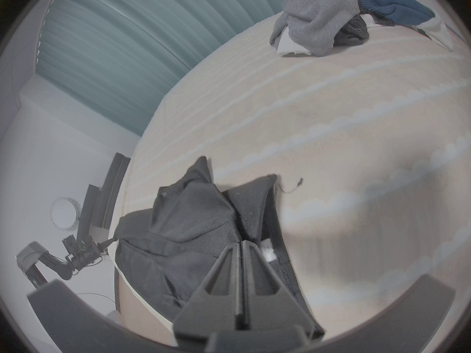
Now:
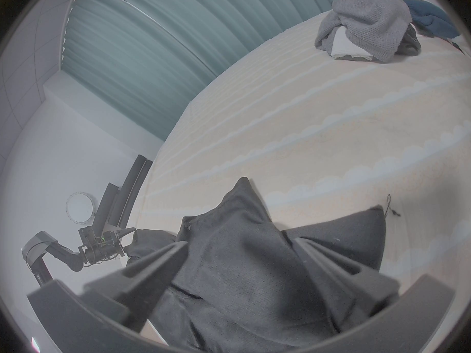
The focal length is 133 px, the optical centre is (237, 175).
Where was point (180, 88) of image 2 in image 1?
[154, 83]
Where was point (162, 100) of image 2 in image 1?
[137, 96]
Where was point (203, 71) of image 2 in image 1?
[177, 65]
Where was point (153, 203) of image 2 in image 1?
[134, 194]
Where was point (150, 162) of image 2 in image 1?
[128, 159]
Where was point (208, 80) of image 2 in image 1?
[181, 74]
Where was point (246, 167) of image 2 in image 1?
[202, 151]
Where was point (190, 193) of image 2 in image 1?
[163, 179]
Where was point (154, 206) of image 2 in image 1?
[135, 197]
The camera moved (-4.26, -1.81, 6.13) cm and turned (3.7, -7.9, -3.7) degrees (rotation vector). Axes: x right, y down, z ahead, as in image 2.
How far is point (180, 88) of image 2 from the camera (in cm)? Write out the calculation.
Match in image 1: (154, 83)
Lens distortion: too large to triangulate
Depth ≈ 139.1 cm
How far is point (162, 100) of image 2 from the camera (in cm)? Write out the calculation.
Match in image 1: (137, 96)
Lens distortion: too large to triangulate
Depth ≈ 155.2 cm
